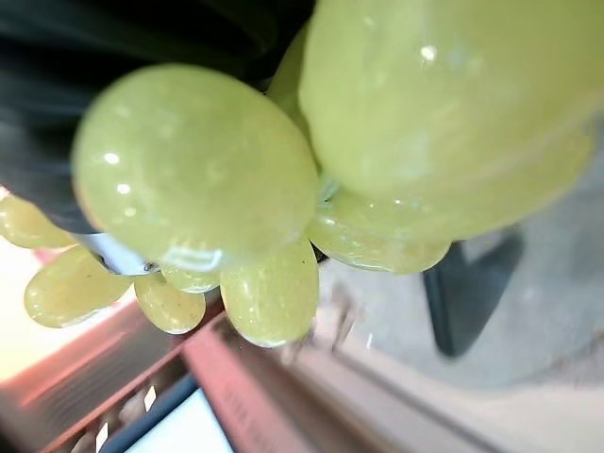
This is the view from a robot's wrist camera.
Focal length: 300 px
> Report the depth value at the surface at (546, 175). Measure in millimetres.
66 mm
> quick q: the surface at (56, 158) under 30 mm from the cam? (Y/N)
N
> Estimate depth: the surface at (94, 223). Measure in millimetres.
71 mm
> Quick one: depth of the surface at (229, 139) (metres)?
0.052 m
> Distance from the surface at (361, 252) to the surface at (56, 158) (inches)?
3.1 in
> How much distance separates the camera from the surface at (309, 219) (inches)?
2.6 in
